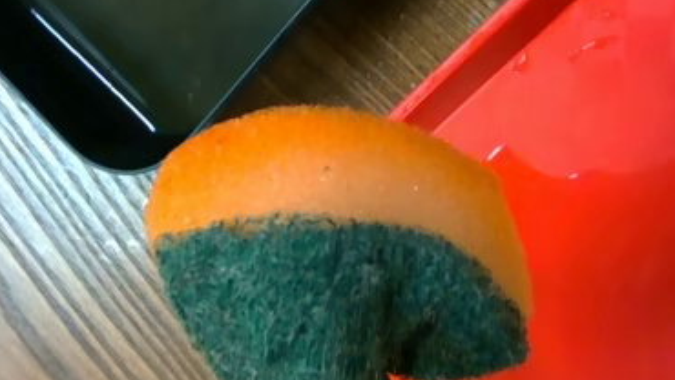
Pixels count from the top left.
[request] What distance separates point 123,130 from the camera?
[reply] about 0.19 metres
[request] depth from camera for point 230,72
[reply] about 0.20 metres
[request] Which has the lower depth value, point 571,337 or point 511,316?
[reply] point 511,316
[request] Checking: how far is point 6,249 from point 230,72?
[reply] about 0.12 metres
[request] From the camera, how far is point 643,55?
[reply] about 0.17 metres
